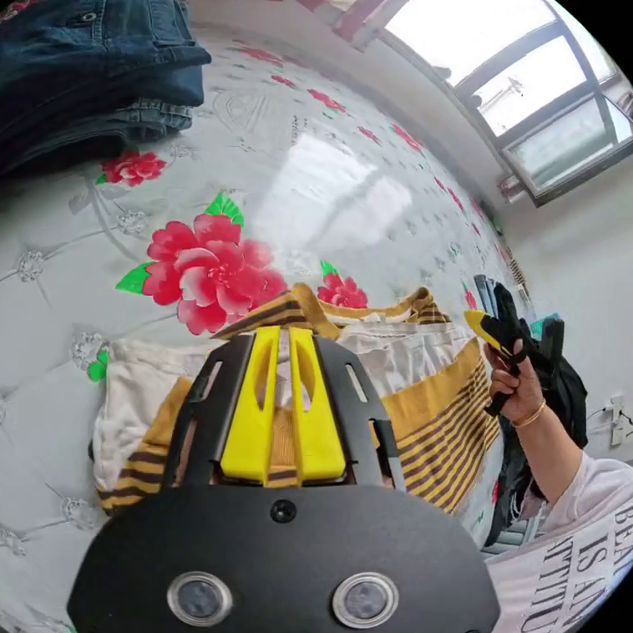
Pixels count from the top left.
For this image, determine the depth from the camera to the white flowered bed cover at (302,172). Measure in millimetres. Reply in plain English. Its depth is about 327mm.
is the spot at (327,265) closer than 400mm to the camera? Yes.
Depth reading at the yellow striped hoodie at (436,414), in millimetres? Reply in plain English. About 285mm.
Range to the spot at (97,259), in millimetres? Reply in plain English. Estimated at 141mm.
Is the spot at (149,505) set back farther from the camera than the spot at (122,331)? No.
